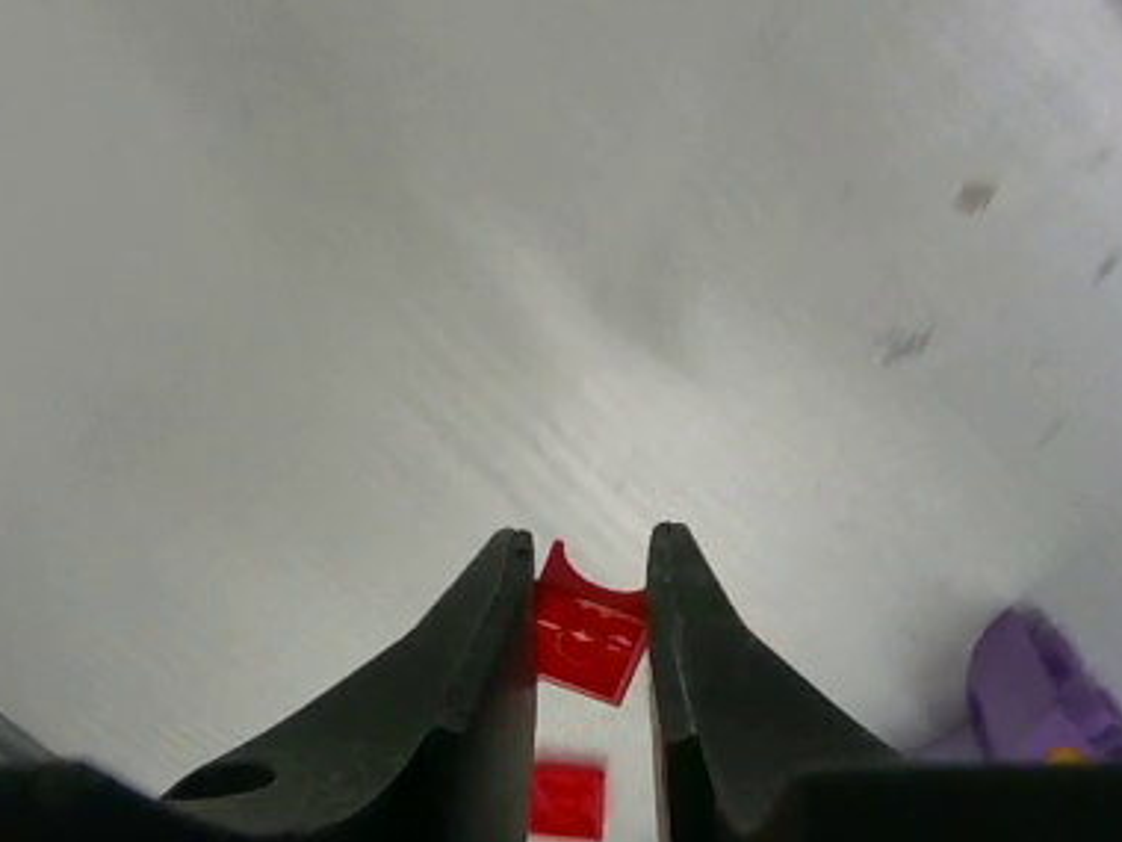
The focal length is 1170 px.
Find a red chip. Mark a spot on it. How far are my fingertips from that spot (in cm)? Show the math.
Where the fingertips would meet: pixel (596, 552), depth ≈ 14.9 cm
Red chip: pixel (568, 790), depth ≈ 22.8 cm
Ahead = object depth - fingertip depth = 22.8 - 14.9 = 7.9 cm
Right of the fingertips ≈ -0.8 cm
Down from the fingertips ≈ 5.7 cm
Distance = √(ahead² + right² + down²) = √(7.9² + (-0.8)² + 5.7²) = 9.8 cm
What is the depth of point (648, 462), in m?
0.205
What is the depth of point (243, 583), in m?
0.220
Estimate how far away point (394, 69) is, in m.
0.185
